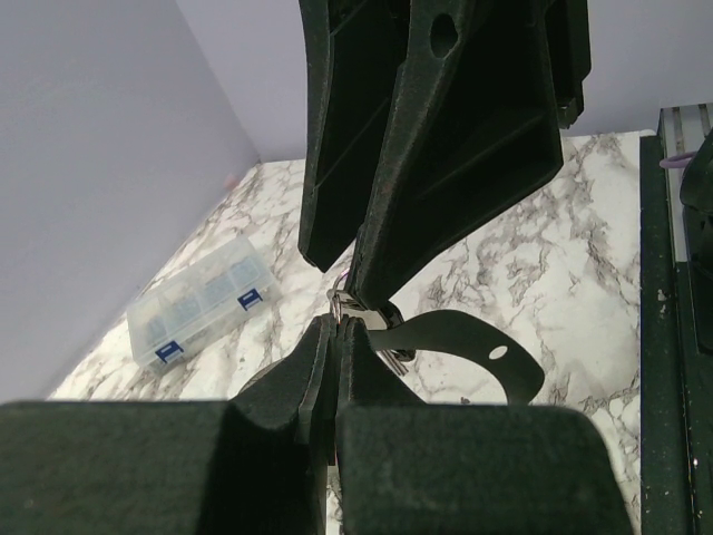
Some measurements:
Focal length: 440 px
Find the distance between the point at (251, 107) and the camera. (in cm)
87.7

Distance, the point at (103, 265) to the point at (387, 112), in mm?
672

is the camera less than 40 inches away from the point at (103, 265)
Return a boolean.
True

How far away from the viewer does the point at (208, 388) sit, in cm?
52.1

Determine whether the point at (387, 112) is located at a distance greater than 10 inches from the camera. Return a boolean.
False

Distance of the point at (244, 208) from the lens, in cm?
81.9

